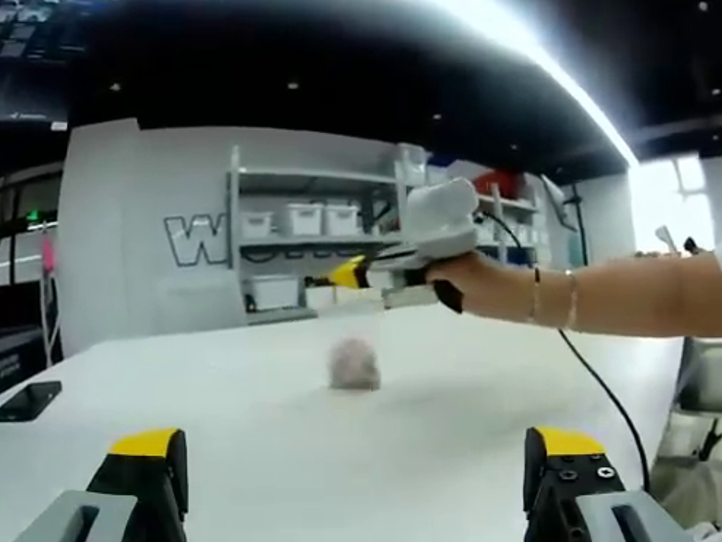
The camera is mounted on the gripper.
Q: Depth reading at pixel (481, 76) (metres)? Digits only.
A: 2.515
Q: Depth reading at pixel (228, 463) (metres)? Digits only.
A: 0.198
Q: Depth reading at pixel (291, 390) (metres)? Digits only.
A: 0.387
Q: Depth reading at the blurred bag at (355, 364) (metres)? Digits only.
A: 0.379
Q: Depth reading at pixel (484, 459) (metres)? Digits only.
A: 0.187
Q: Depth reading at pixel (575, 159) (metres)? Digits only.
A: 4.106
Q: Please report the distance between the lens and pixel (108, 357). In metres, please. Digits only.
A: 0.596
